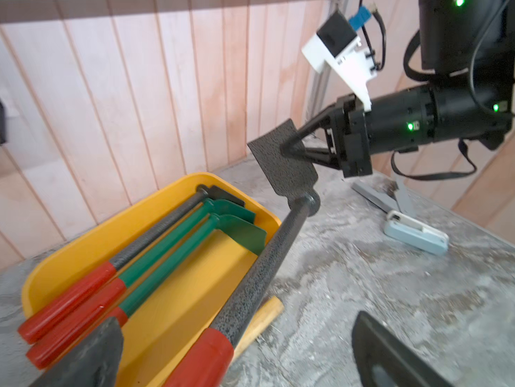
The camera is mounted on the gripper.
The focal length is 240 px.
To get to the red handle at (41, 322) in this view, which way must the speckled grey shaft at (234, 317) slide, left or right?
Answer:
left
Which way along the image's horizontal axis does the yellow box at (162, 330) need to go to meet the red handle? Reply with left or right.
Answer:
left
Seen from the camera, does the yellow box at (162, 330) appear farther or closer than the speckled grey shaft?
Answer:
farther
